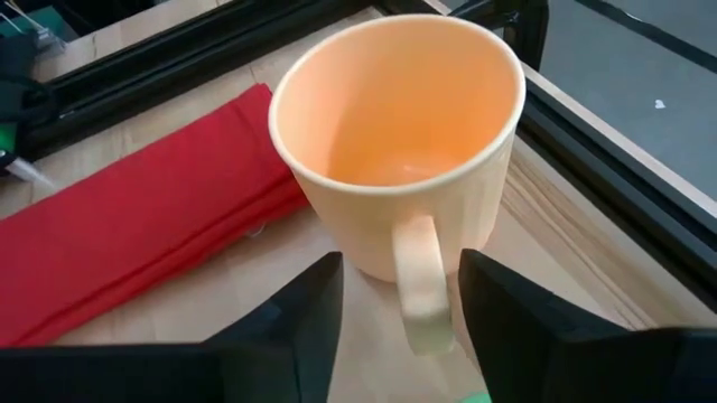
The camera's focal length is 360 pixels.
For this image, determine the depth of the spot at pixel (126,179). 0.236 meters or so.
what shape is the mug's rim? Round, a circle seen at an angle
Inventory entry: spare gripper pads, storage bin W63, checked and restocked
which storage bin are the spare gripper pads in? The spare gripper pads are in bin W63.
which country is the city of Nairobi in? Nairobi is in Kenya.
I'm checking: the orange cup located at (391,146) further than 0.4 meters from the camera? no
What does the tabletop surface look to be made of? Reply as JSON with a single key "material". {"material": "wood"}
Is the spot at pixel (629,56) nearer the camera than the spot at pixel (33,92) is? no
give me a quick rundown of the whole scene A pale peach mug stands on a light wood-grain surface with its handle pointing toward the camera, between two dark gripper fingers. A folded red cloth lies to its left. Black rails run along the edges of the surface, with a grey floor beyond at the upper right.
